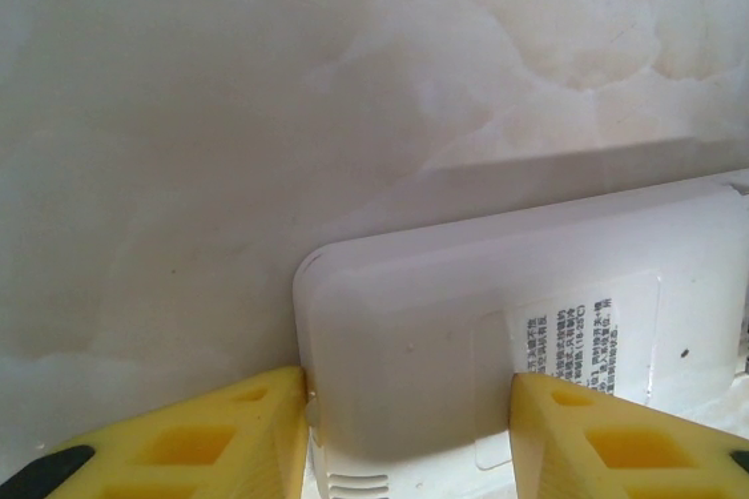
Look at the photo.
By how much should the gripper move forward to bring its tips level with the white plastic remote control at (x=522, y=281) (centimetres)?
about 0.5 centimetres
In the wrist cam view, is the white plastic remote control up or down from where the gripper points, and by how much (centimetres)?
up 2.1 centimetres
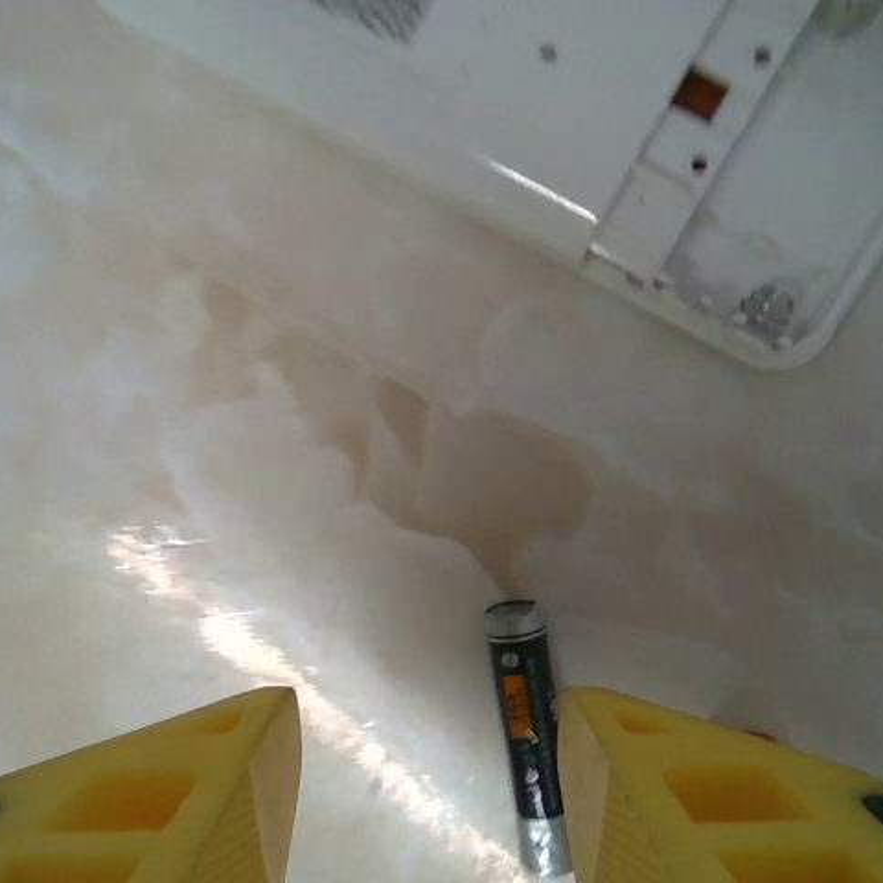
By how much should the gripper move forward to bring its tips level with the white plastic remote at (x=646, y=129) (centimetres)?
about 3.6 centimetres
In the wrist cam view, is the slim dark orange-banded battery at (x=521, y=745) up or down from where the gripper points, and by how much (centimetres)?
down 1.9 centimetres
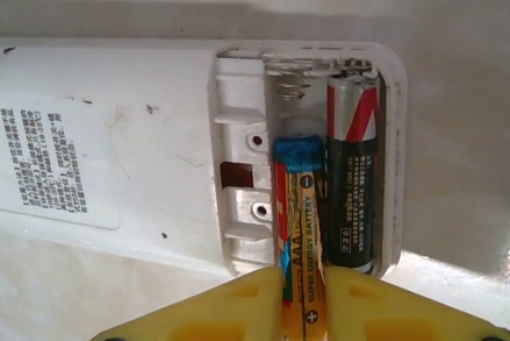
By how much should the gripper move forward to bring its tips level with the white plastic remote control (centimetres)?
about 2.0 centimetres
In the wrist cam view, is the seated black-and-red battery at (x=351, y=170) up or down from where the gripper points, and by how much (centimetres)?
up 2.5 centimetres
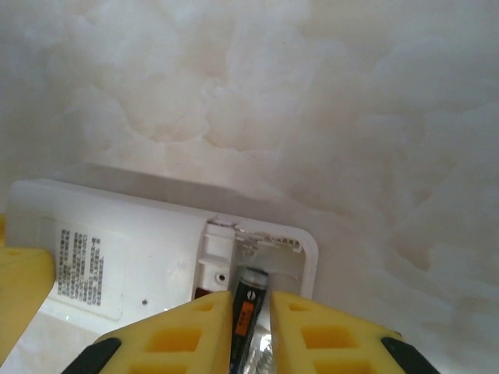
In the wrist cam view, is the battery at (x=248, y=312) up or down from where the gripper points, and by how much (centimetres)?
down 0.5 centimetres
